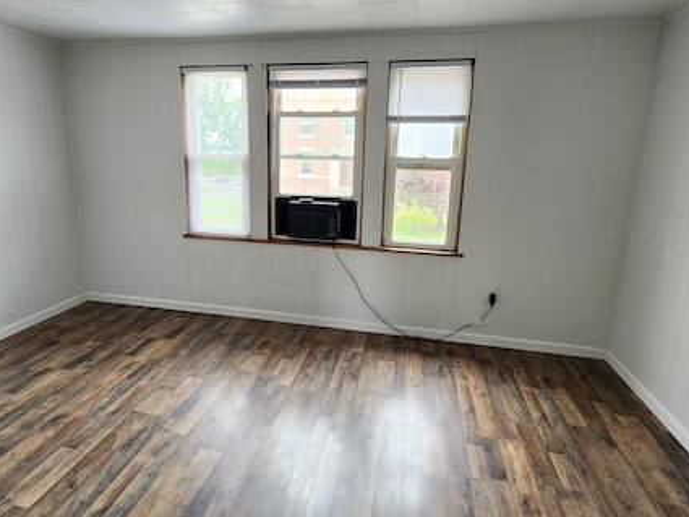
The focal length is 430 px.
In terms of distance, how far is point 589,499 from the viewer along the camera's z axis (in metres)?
2.08

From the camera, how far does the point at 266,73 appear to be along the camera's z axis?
3.43 metres

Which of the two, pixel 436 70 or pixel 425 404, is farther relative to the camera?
pixel 436 70

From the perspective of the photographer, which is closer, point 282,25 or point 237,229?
point 282,25

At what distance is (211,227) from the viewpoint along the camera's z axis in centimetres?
389

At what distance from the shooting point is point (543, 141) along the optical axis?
323 centimetres

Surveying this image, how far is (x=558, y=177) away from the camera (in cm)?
326

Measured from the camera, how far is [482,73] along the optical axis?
3189 mm

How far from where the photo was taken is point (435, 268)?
140 inches

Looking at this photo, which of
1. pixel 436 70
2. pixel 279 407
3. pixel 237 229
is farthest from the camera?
pixel 237 229

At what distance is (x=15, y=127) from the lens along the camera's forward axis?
3.20 metres

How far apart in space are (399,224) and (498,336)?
3.87ft

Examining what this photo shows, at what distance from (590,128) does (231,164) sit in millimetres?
2760

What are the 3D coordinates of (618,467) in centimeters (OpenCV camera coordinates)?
(133, 102, 231)

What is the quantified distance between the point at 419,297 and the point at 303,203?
1.22m

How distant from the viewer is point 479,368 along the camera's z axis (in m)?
3.24

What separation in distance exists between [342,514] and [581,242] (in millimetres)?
2553

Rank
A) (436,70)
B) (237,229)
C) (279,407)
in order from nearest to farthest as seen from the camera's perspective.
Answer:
(279,407)
(436,70)
(237,229)

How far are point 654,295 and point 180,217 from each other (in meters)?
3.59

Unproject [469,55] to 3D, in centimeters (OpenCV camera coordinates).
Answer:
(88, -147, 318)

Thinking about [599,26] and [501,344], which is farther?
[501,344]

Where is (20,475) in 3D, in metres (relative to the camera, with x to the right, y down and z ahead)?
(-1.51, 1.01, 1.92)

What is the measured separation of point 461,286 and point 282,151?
1.83m
